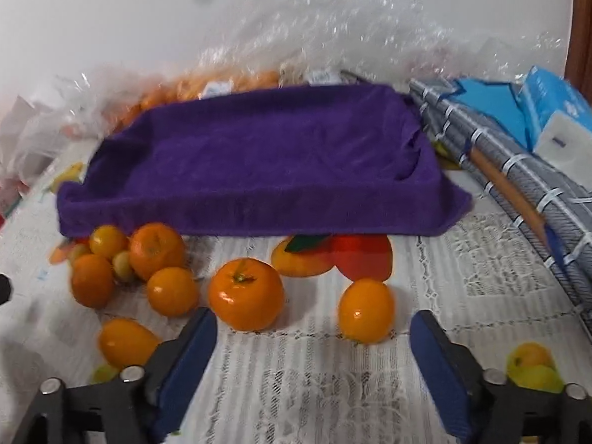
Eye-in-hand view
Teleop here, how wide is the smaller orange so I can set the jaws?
Close to 0.031 metres.
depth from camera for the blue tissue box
That's 0.195 metres.
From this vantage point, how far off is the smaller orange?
Approximately 0.154 metres.
